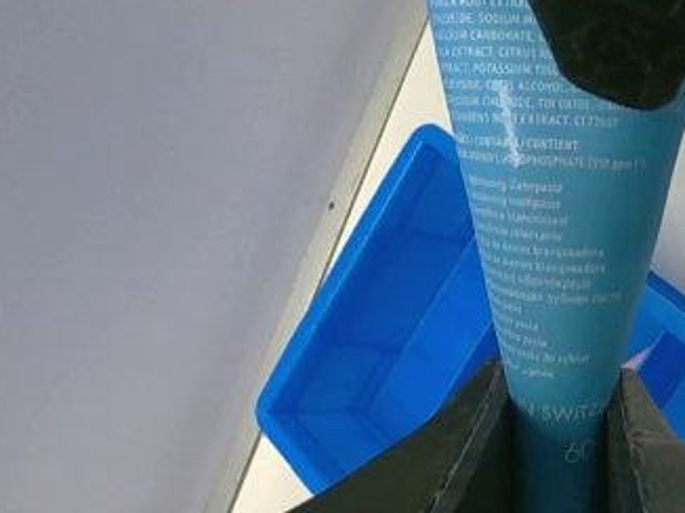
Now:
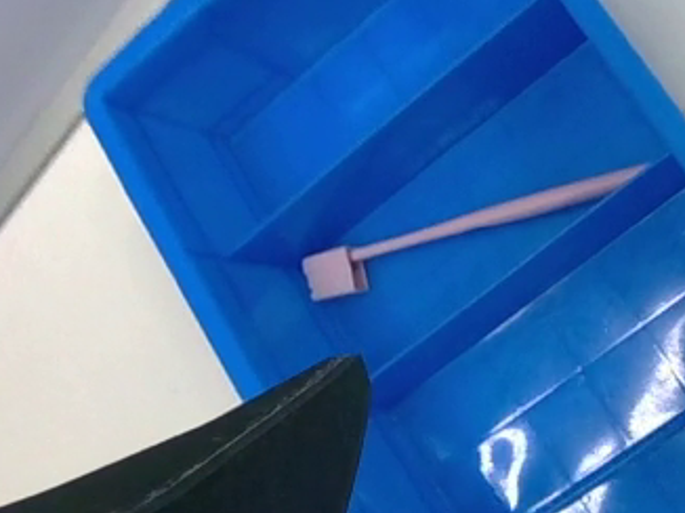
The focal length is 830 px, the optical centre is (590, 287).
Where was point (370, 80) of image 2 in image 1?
[455, 334]
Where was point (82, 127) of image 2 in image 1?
[261, 437]
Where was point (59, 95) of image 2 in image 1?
[244, 414]
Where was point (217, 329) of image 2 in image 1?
out of view
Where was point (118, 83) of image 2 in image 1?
[275, 396]
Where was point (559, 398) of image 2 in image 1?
out of view
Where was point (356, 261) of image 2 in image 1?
hidden
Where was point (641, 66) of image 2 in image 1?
hidden
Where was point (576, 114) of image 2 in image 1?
hidden
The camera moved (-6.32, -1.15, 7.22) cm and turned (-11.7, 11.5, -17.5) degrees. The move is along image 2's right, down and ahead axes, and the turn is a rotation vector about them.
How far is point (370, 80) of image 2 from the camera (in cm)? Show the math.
Same point in image 1: (455, 334)
Lens distortion: small
Corrected for the turn = (455, 334) rotated by (11.7, -11.5, 17.5) degrees = (293, 91)
Disparity in x = 293 − 370 = -77 px
Pixels from centre = 293 − 590 = -297 px
Depth = (focal length × move right − pixels from centre × move ahead) ÷ disparity = (830 × (-6.32) − (-297) × 7.22) ÷ (-77) = (-5245.6 − (-2144.34)) ÷ (-77) = -3101.26 ÷ (-77) = 40.3 cm
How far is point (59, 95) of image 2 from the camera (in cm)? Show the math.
Same point in image 1: (244, 414)
Lens distortion: too large to triangulate
Estimated depth ≈ 46.9 cm
